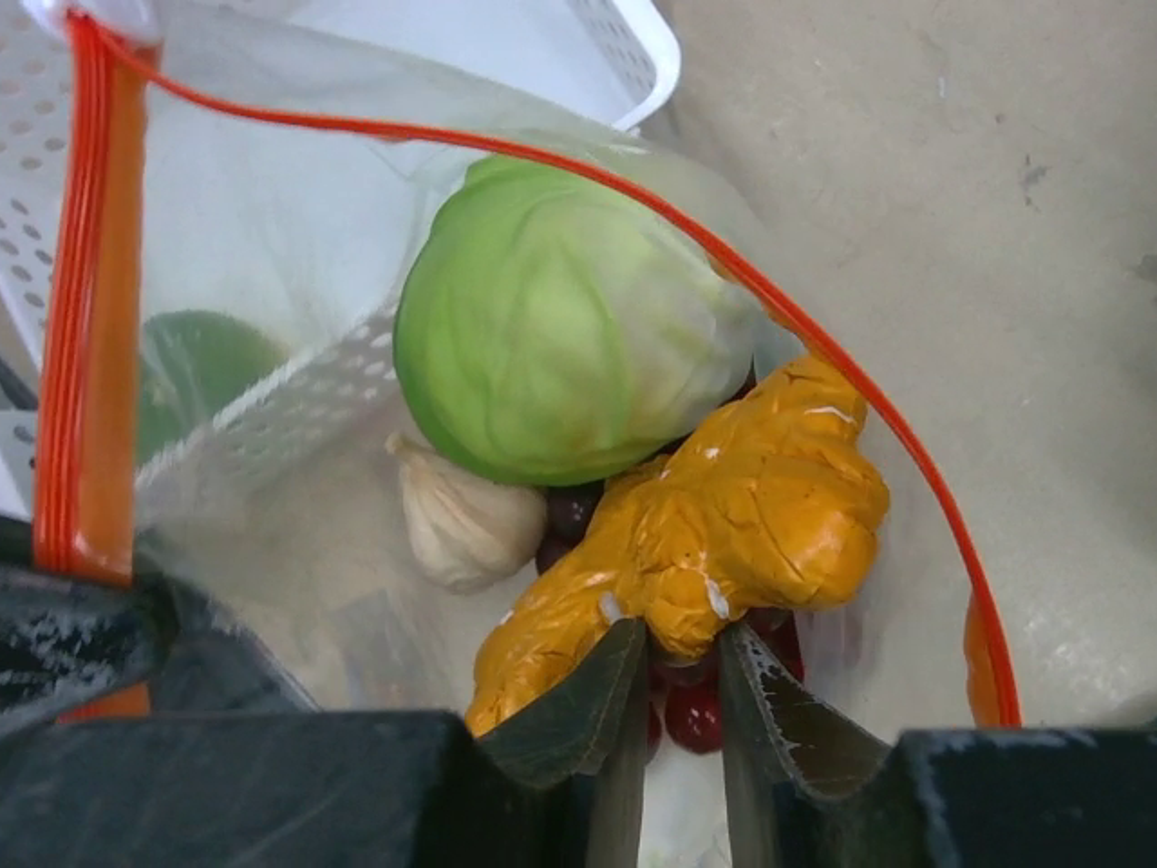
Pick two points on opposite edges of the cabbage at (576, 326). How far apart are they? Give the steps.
Physical span ~ 7.6 cm
Endpoints: (503, 482), (635, 202)
Span in the image = sqrt((635 - 503)**2 + (482 - 202)**2) = 310 px
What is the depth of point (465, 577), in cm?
22.9
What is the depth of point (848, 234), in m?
0.327
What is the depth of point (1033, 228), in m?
0.314
